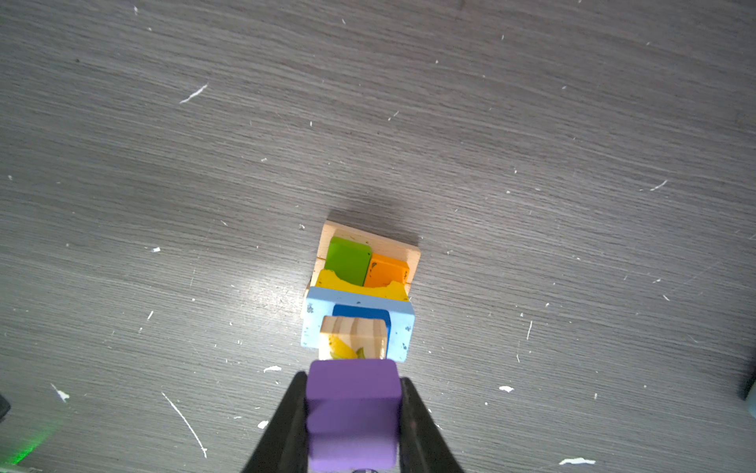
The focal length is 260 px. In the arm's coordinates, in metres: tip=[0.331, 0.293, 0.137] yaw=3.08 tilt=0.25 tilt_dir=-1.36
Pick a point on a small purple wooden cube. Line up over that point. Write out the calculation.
Small purple wooden cube: pixel (352, 413)
Where the gripper would land: (359, 390)
Gap right in the picture ≈ 0.000 m
Gap up in the picture ≈ 0.008 m (as if seen from straight overhead; perspective puts the point's pixel below the landing spot)
Picture right, in the arm's axes = (cos(yaw), sin(yaw)) = (cos(3.08), sin(3.08)) = (-0.998, 0.062)
Picture up, in the arm's axes = (-sin(yaw), cos(yaw)) = (-0.062, -0.998)
Move = gap right × picture right + gap up × picture up = 0.000 × (-0.998, 0.062) + 0.008 × (-0.062, -0.998) = (0.000, -0.008) m
New position = tip + move = (0.331, 0.293) + (0.000, -0.008) = (0.331, 0.285) m
Length of the move = √(0.000² + (-0.008)²) = 0.008 m
Lined up before moving (within 0.02 m)? 0.008 < 0.02, so yes
